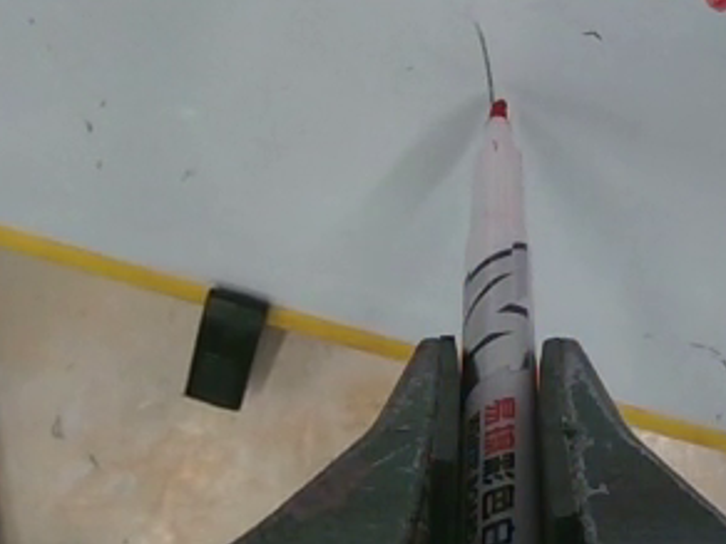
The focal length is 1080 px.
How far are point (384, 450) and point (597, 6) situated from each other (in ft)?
0.338

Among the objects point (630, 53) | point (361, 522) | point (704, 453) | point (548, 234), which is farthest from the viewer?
point (704, 453)

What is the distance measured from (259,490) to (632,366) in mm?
95

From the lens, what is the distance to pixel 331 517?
8.7 centimetres

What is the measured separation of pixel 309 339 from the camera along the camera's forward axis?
0.268 meters

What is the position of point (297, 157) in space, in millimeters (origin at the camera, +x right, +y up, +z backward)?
(-12, 22, -211)

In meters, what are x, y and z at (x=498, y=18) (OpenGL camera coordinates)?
(0.023, 0.043, -0.182)

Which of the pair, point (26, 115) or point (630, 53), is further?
point (26, 115)

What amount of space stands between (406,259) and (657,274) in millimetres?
51

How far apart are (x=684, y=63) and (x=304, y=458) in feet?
0.451

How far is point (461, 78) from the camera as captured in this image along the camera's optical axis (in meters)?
0.191

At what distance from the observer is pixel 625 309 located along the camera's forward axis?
22.0cm

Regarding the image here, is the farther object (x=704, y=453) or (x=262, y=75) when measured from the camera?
(x=704, y=453)

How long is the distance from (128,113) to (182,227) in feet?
0.091

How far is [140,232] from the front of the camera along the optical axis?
0.231 meters

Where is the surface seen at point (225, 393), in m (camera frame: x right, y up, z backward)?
(-0.029, -0.026, -0.246)

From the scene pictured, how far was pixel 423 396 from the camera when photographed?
115mm

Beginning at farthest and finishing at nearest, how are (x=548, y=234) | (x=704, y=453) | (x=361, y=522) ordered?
(x=704, y=453) > (x=548, y=234) > (x=361, y=522)

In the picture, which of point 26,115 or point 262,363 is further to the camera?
point 262,363

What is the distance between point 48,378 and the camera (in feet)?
0.877

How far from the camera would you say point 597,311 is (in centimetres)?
22.2

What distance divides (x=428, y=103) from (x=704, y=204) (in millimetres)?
56

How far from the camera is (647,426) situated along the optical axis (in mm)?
241
